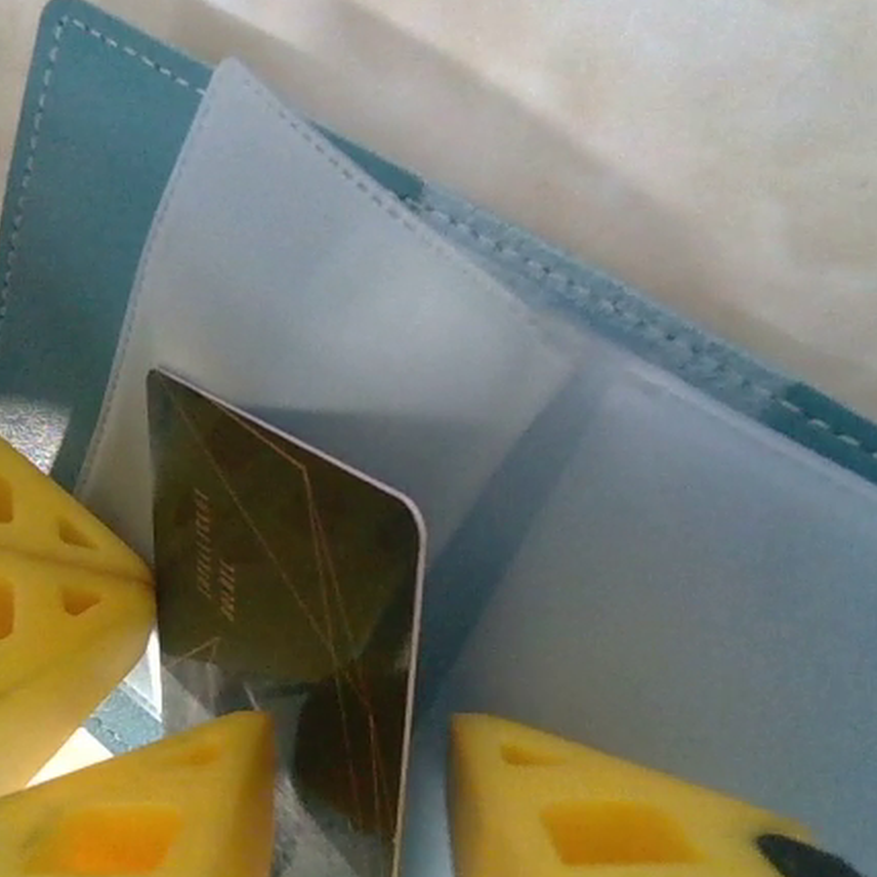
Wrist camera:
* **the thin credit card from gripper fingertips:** 2.4 cm
